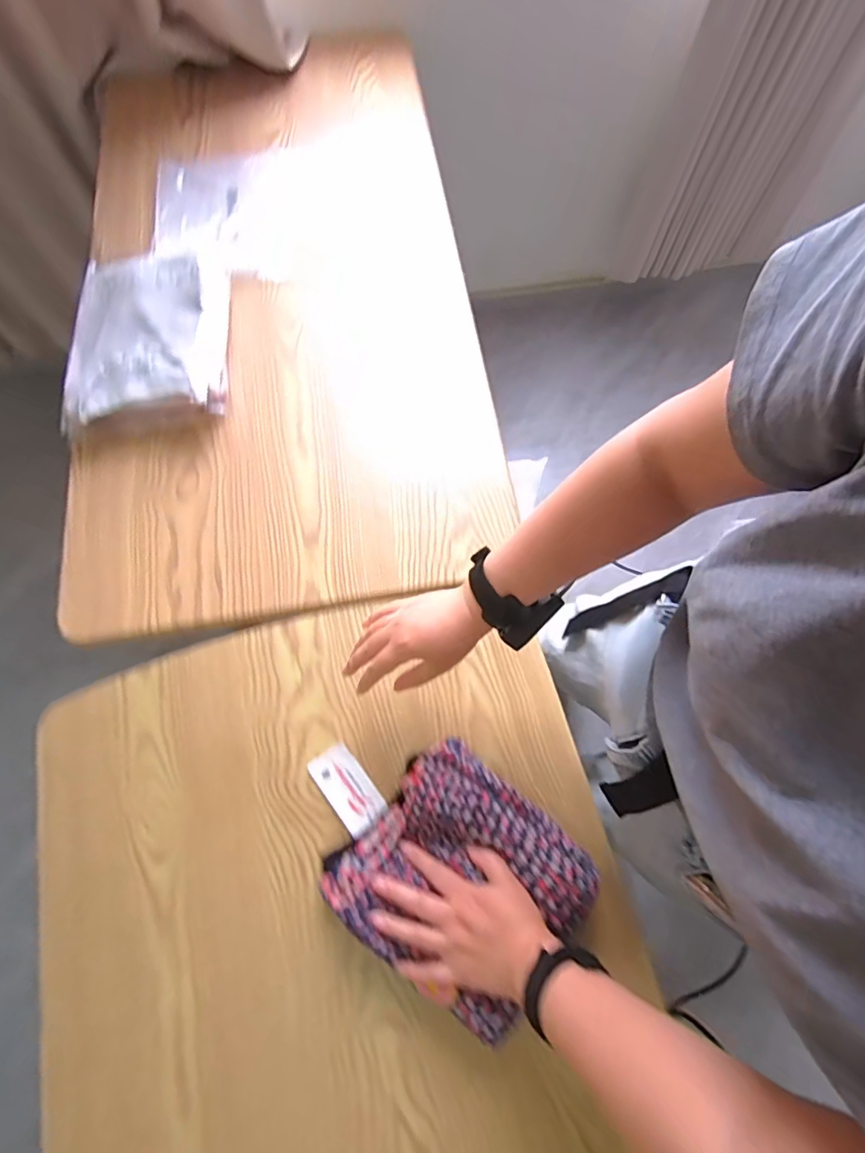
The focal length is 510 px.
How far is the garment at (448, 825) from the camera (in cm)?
50.1
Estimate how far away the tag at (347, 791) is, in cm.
56.5
